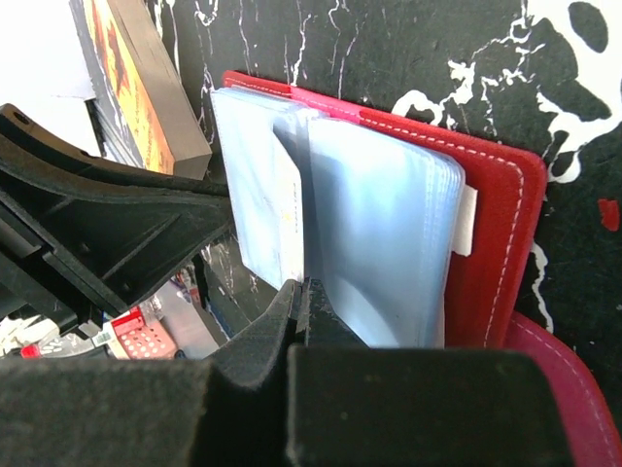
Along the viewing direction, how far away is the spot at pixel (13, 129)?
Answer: 19.4 cm
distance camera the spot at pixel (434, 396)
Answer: 3.2 cm
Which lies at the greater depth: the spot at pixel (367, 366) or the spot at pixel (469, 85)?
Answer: the spot at pixel (469, 85)
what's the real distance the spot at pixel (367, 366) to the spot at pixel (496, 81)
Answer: 8.0 cm
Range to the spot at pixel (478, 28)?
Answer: 9.0 cm
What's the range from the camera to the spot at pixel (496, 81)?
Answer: 9.1 cm
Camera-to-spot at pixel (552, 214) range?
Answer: 8.9 cm
